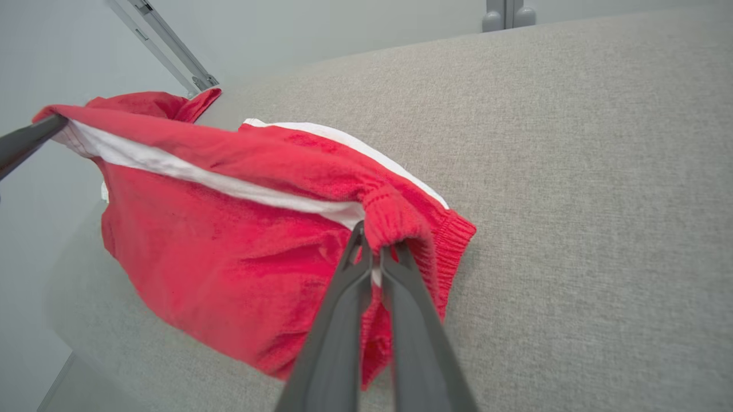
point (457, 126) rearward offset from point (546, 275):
0.085 m
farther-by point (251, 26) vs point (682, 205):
0.665 m
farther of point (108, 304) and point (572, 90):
point (108, 304)
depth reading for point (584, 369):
0.138 m
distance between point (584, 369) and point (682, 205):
0.115 m
